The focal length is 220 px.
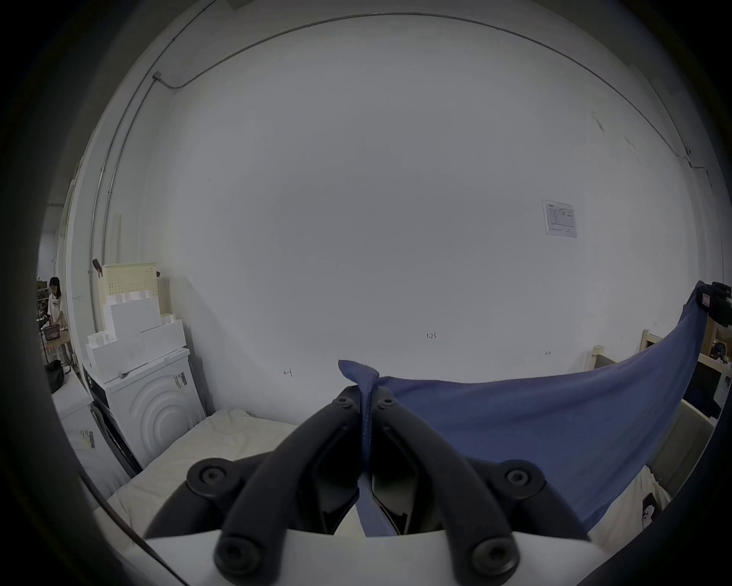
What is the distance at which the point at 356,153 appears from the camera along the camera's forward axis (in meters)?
0.799

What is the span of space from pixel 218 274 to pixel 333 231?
65.4 cm

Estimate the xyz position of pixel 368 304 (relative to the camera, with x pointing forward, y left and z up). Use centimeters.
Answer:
(85.8, -0.9, -4.2)

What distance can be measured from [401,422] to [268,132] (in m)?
1.267

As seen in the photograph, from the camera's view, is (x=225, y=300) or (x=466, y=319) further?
(x=225, y=300)

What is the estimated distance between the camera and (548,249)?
2.393 feet

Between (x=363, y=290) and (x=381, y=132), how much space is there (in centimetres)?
69.7

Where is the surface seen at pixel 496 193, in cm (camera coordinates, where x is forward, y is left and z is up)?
(74.0, -54.7, 41.9)

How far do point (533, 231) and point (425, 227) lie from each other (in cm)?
49.7

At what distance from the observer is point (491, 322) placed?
801 millimetres

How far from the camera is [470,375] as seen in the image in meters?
0.832

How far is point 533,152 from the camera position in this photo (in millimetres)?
676

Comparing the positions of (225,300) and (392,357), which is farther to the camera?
(225,300)

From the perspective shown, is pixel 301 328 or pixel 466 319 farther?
pixel 301 328

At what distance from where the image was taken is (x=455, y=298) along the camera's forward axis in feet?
2.665

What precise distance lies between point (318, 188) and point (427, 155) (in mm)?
483

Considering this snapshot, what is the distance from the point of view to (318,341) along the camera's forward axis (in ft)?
2.955

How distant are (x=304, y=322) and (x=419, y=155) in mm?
863

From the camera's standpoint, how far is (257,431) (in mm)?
790

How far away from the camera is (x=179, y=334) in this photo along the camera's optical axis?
0.894 m

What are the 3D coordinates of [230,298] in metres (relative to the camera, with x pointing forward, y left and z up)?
(0.942, 0.676, -0.022)
